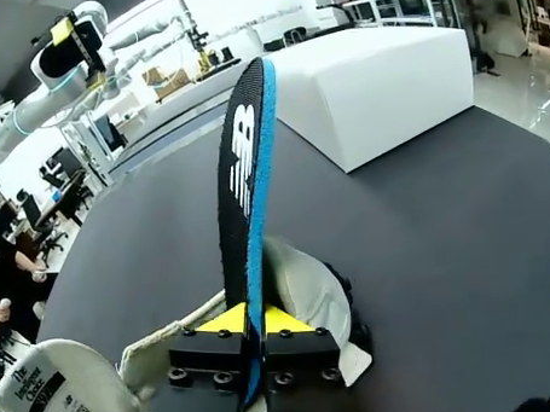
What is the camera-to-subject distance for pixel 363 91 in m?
0.264

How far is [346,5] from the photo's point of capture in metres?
3.204

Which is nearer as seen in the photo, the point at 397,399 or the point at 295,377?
the point at 295,377

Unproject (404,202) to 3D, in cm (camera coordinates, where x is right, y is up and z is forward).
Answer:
(14.3, 0.5, 25.5)

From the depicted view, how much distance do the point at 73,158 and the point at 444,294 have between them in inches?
96.19

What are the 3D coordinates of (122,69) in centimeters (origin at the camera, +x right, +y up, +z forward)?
(-110.8, 103.3, 144.0)

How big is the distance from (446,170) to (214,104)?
1.010 meters

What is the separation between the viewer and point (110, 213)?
59.1 centimetres

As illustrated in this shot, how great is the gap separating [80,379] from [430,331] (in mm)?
240

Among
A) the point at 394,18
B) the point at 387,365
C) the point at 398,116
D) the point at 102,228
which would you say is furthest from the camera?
the point at 394,18

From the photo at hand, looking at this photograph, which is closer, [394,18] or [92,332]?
[92,332]

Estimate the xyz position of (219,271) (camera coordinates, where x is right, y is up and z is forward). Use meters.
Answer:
(-0.064, -0.076, 0.283)

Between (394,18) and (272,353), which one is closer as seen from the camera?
(272,353)

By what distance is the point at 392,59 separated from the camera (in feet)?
0.812

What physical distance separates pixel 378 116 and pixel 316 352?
29.5 centimetres

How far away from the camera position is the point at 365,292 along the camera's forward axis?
0.657ft

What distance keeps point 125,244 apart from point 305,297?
1.420 feet

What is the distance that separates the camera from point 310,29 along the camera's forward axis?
2.961 m

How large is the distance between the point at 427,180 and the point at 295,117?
242 mm

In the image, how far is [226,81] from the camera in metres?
1.472

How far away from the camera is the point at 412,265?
0.199m

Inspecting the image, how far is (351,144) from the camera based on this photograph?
0.989ft

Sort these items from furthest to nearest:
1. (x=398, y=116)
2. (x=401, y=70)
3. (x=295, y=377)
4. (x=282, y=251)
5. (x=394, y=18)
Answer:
(x=394, y=18), (x=398, y=116), (x=401, y=70), (x=282, y=251), (x=295, y=377)
